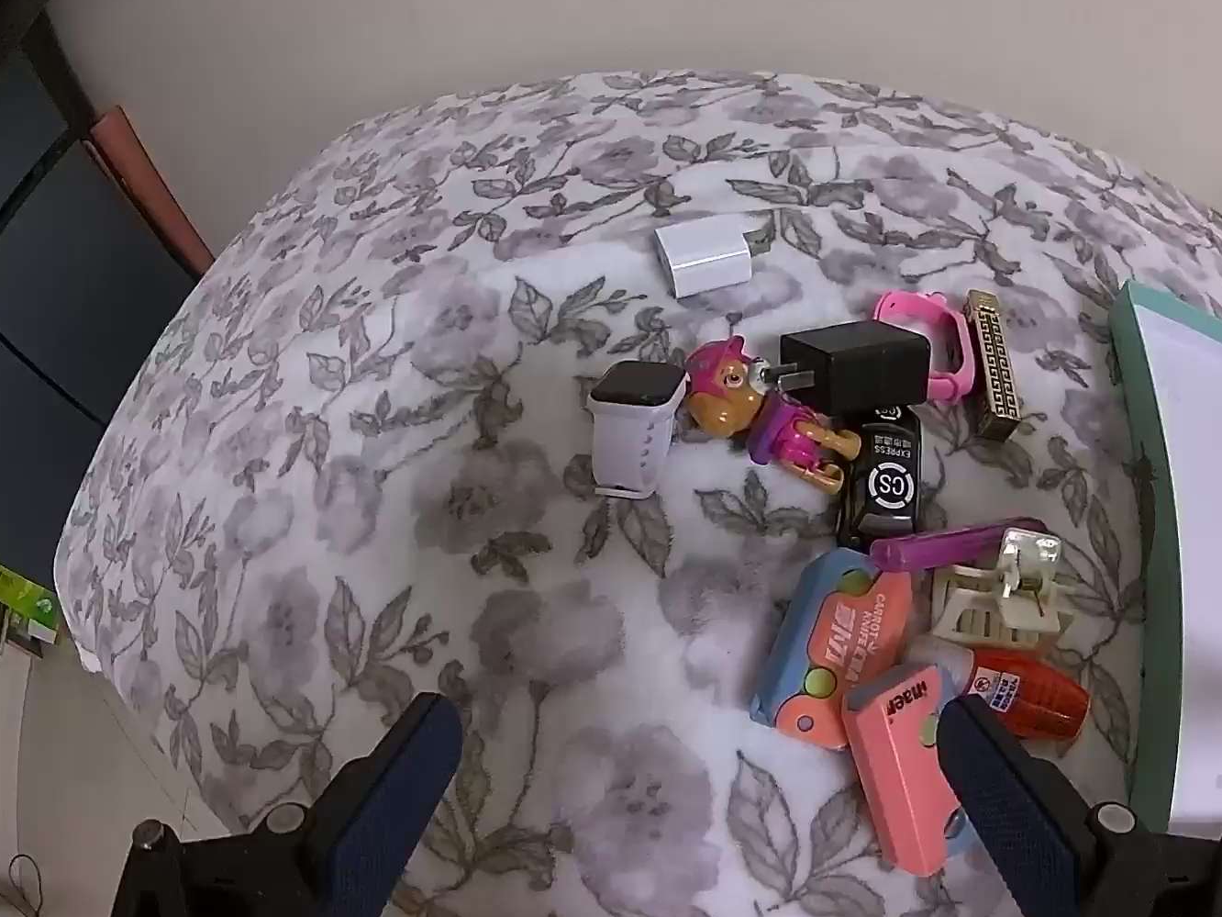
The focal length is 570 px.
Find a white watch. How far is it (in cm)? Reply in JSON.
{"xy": [630, 426], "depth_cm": 22.9}
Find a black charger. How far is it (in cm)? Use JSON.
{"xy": [860, 362], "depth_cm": 21.4}
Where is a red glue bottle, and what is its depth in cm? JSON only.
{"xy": [1029, 692], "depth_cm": 18.2}
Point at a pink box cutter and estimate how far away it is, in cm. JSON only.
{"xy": [901, 770], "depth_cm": 16.8}
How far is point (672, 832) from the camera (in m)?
0.195
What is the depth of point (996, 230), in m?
0.304
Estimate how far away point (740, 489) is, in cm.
24.8
